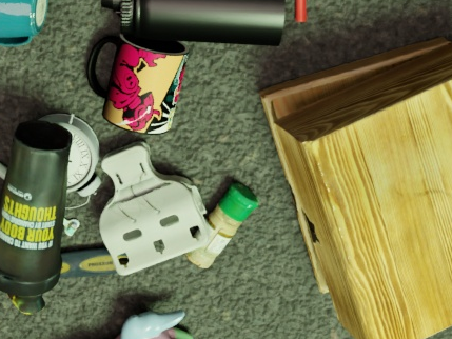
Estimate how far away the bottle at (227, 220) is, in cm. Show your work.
Endpoints: (249, 188), (192, 264)
True size ≈ 11.6 cm
Apparent size = √((249 − 192)² + (264 − 188)²) = 95 px
Focal length ≈ 970 px
Depth = focal length × true size / apparent size = 970 × 11.6 / 95 = 118.4 cm
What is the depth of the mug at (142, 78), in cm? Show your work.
Endpoints: (85, 74), (184, 74)
True size ≈ 11.5 cm
Apparent size = 184 − 85 = 99 px
Depth = focal length × true size / apparent size = 970 × 11.5 / 99 = 112.7 cm
